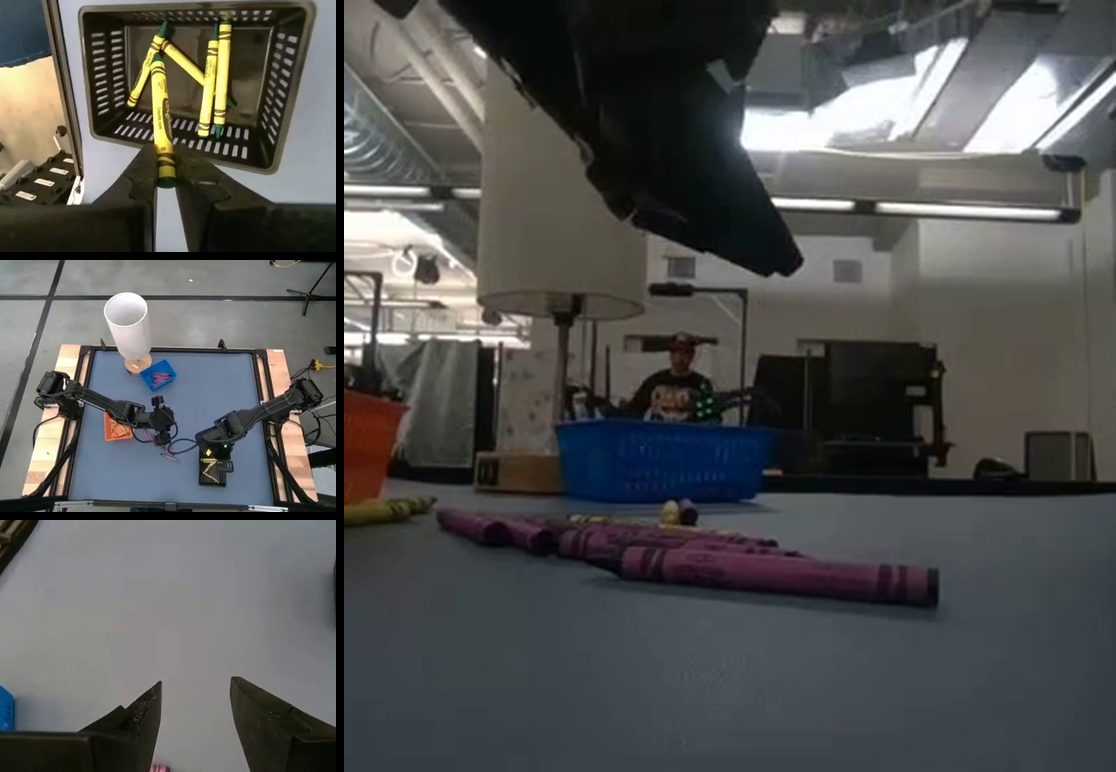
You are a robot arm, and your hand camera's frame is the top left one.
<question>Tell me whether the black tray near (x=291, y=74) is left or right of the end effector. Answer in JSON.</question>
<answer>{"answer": "right"}</answer>
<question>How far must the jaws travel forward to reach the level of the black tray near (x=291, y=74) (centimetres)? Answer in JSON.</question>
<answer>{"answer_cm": 4.8}</answer>
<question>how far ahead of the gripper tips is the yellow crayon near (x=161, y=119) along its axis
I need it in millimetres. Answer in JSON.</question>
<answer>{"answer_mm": 11}</answer>
